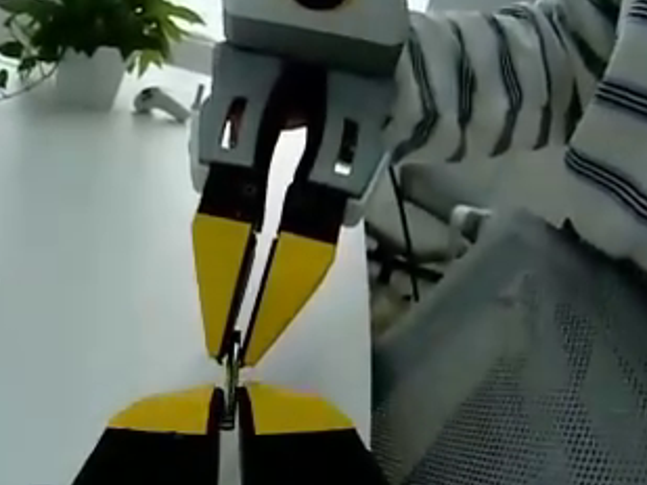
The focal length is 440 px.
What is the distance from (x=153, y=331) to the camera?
0.280 m

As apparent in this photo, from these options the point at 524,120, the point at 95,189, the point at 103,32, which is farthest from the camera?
the point at 103,32

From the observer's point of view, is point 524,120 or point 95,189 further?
point 95,189

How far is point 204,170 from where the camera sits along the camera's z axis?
6.24 inches

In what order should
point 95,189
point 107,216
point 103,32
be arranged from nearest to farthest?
point 107,216, point 95,189, point 103,32

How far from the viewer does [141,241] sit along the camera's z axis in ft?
1.238

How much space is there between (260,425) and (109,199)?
411 millimetres

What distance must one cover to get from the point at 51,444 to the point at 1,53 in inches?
27.68

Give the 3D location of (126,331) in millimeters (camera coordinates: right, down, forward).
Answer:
(-126, 61, 268)

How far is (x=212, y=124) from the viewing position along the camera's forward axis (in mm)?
162

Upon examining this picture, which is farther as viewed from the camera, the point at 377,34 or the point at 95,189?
the point at 95,189

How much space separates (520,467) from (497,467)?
0.017 meters

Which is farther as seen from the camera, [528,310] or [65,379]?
[528,310]

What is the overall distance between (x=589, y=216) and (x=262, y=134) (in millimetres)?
207

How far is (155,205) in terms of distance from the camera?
45.9 cm

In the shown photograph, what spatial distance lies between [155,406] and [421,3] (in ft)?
8.350

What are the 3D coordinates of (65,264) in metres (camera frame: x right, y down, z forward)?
(-0.197, 0.021, 0.303)

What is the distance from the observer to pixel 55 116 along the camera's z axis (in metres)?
0.630

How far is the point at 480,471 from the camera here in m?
0.229

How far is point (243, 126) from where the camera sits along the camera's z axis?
16.4cm

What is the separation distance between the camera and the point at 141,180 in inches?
19.92

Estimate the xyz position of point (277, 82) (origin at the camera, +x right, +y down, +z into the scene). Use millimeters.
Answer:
(-18, -66, 174)

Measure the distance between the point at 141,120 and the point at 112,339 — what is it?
25.05 inches
